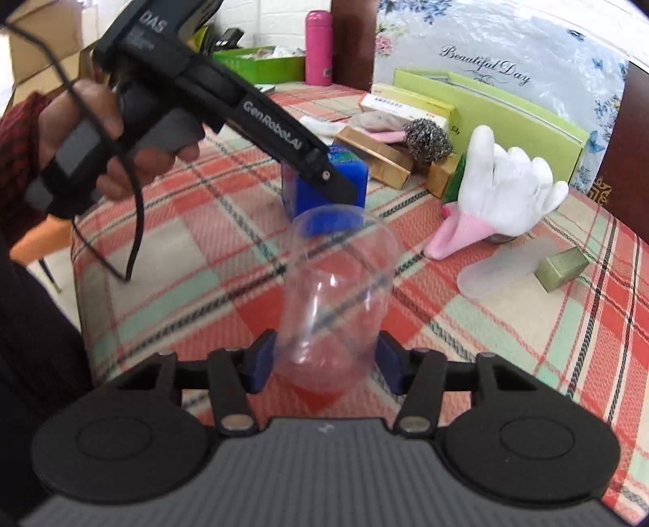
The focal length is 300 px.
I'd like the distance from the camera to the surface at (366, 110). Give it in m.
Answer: 0.342 m.
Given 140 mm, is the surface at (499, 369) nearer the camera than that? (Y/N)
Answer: Y.
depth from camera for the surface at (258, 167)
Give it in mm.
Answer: 316 mm.
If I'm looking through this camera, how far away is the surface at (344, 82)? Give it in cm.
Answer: 64.4 cm.
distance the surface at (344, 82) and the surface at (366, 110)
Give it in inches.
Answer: 15.5 in.
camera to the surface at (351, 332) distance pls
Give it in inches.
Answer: 4.7 in.
